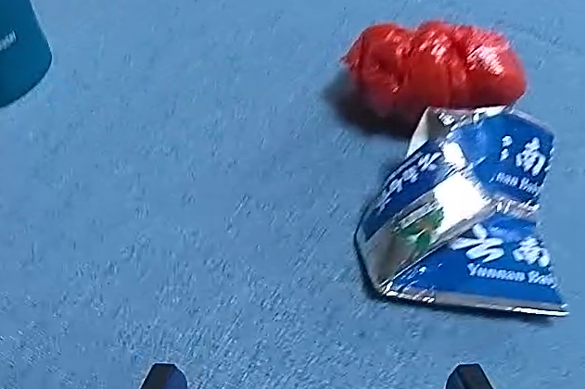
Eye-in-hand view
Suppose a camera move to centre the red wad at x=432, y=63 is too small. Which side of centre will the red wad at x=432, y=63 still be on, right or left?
Right.
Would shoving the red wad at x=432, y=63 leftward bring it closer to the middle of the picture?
Yes.
